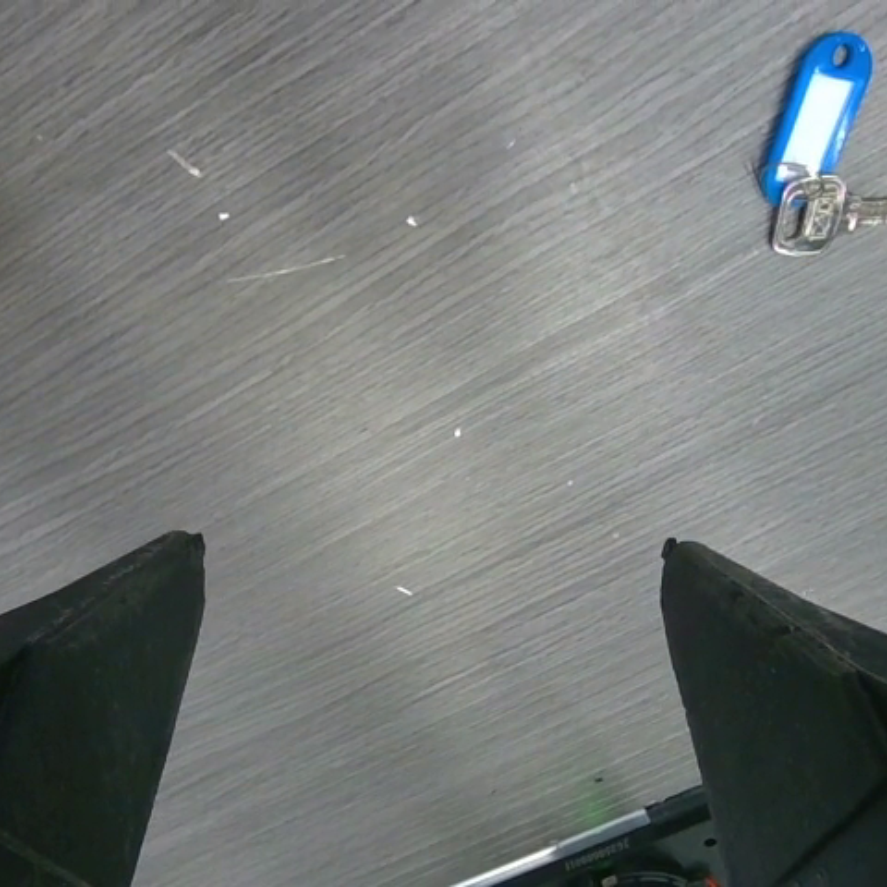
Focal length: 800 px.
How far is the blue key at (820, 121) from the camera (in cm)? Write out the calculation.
Physical span: about 1.9 cm
Edges: (786, 109), (847, 131)
Apparent span = sqrt((847 - 786)^2 + (131 - 109)^2) = 65 px
Distance = focal length * physical span / apparent span = 800 * 1.9 / 65 = 23.4 cm
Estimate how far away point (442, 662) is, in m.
0.323
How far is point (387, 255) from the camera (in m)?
0.245
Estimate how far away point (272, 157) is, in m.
0.229
